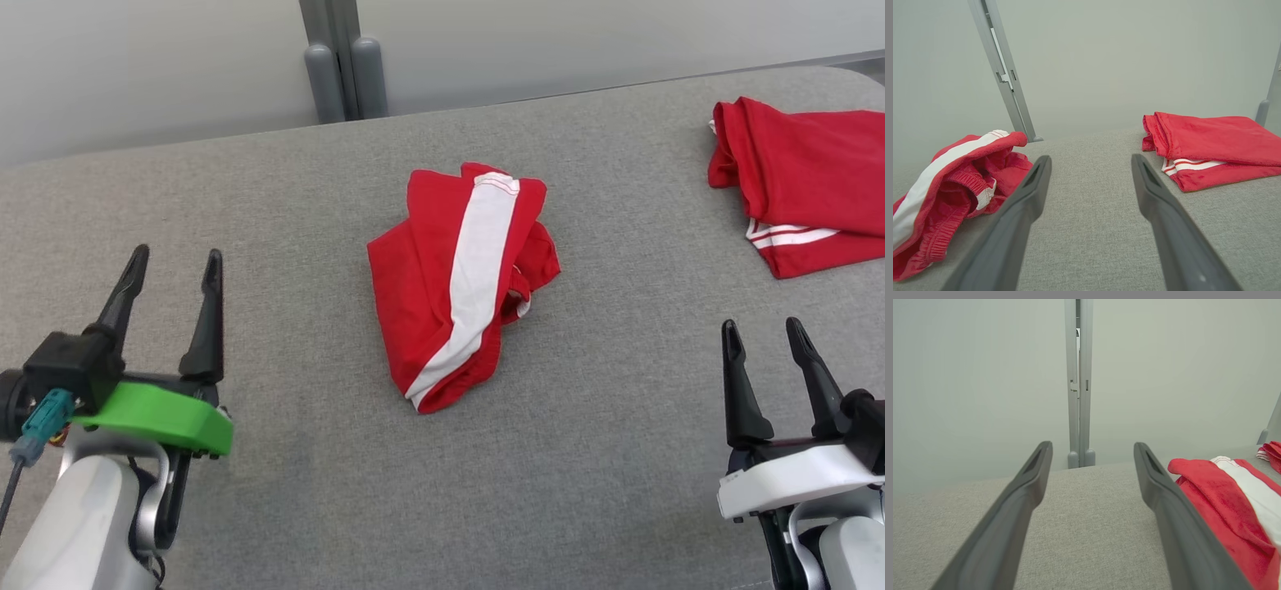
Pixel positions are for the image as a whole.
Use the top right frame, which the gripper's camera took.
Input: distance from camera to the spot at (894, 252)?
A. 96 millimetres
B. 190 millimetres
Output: B
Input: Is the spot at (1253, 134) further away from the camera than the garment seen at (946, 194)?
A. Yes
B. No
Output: A
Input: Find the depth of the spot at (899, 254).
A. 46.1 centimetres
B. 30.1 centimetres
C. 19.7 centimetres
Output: C
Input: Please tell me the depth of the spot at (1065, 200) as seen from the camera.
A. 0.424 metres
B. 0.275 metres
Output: B
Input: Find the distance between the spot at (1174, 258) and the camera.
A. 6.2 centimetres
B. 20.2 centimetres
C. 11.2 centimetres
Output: A
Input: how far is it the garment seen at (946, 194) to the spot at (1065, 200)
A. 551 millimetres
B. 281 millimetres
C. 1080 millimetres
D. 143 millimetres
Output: D
